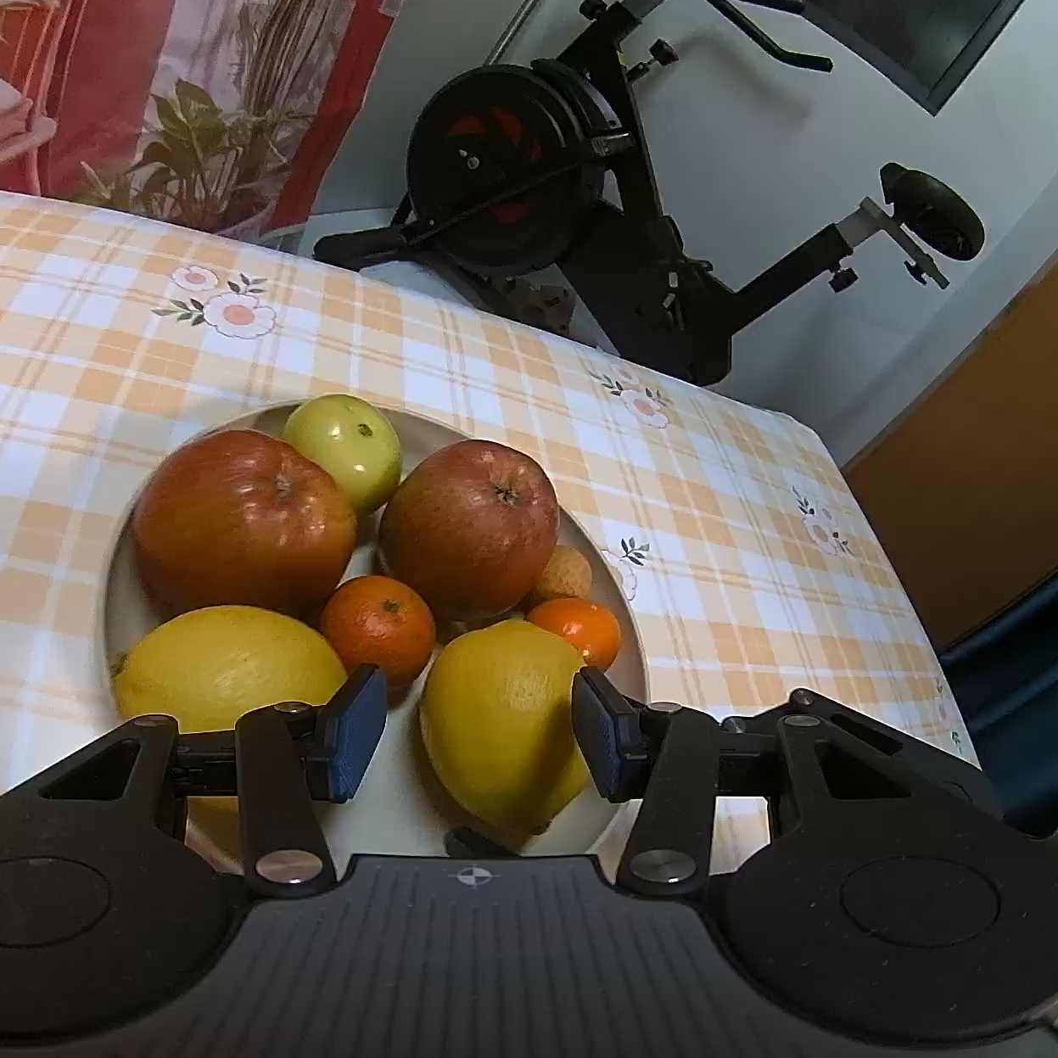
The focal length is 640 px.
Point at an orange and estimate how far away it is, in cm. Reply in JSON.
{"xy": [590, 627], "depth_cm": 22.8}
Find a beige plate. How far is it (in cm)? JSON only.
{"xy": [401, 810], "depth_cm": 18.9}
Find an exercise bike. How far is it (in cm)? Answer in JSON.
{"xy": [514, 152], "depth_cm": 110.6}
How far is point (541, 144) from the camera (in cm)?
106.3
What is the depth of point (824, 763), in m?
0.084
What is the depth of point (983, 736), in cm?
56.2
